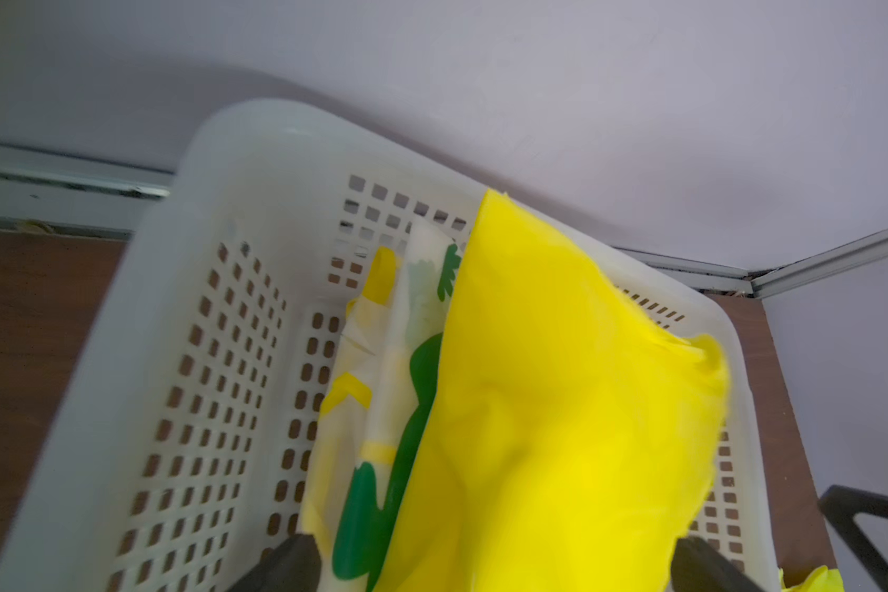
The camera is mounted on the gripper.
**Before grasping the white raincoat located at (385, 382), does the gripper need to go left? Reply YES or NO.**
YES

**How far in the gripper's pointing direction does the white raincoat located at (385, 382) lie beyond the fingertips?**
roughly 48 mm

